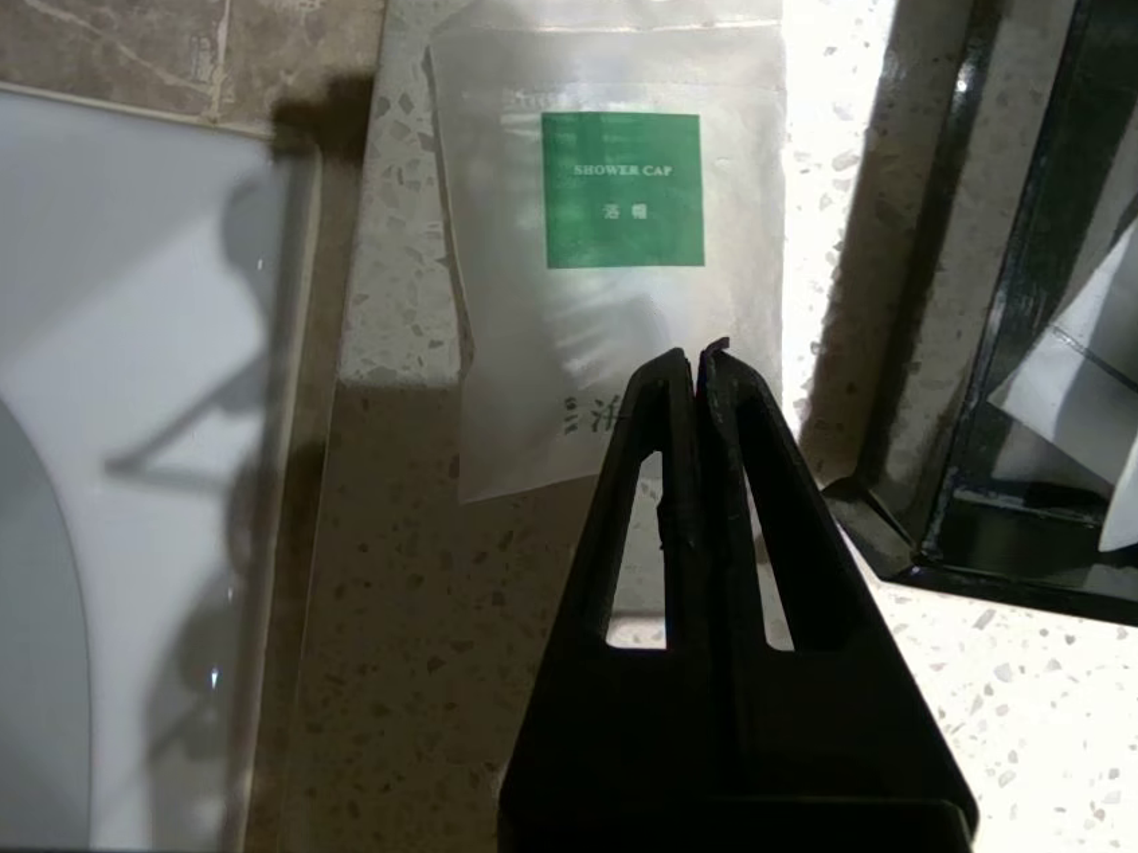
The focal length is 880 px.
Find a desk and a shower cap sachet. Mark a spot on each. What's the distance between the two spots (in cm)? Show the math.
Desk: at (1105, 760), depth ≈ 20.6 cm
Shower cap sachet: at (610, 238), depth ≈ 16.0 cm
Difference in the image plane ≈ 16.2 cm
Depth difference = 20.6 - 16.0 = 4.6 cm
Distance = sqrt(difference in the image plane^2 + depth difference^2) = sqrt(16.2^2 + 4.6^2) = 16.8 cm
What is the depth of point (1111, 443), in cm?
17.4
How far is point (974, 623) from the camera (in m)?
0.198
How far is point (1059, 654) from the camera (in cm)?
20.0
